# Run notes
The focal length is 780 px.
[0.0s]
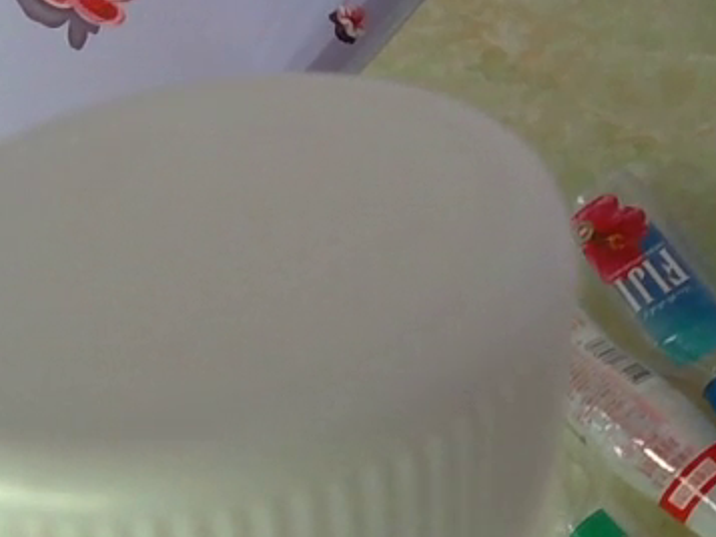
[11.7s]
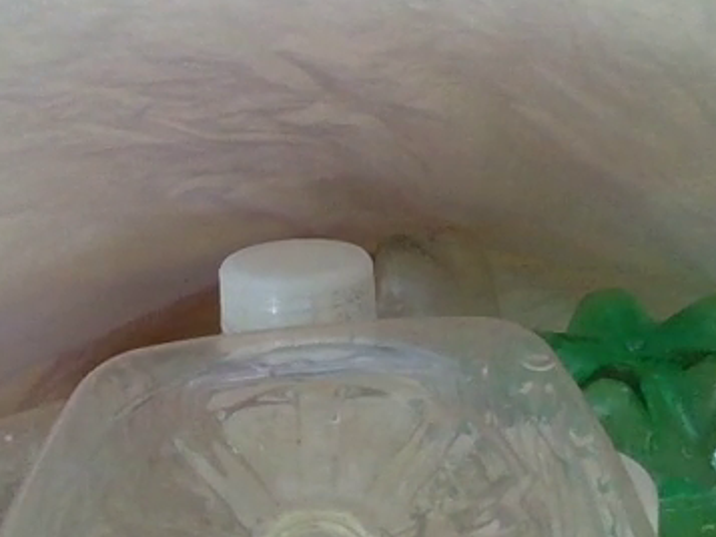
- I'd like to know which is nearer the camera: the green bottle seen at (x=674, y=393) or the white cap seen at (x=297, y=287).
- the white cap
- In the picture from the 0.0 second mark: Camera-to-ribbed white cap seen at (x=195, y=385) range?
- around 55 millimeters
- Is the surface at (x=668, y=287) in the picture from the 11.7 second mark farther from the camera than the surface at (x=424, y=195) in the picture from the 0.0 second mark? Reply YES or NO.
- YES
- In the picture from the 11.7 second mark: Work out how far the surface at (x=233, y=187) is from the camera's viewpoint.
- around 160 millimeters
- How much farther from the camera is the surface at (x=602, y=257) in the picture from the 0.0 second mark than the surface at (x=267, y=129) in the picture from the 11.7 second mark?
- 300 millimeters
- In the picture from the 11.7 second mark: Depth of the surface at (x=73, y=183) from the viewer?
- around 132 millimeters
